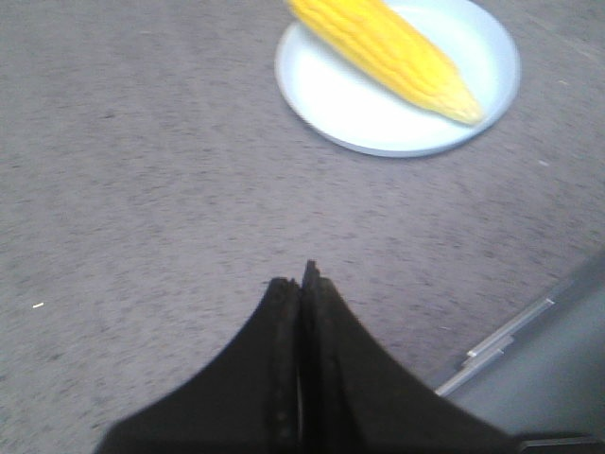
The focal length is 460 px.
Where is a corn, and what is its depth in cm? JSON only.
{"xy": [364, 30], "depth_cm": 34.5}
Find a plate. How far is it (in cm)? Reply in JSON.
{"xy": [347, 106], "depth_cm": 36.5}
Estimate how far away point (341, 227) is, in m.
0.315
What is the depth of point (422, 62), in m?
0.333
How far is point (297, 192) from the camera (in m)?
0.333
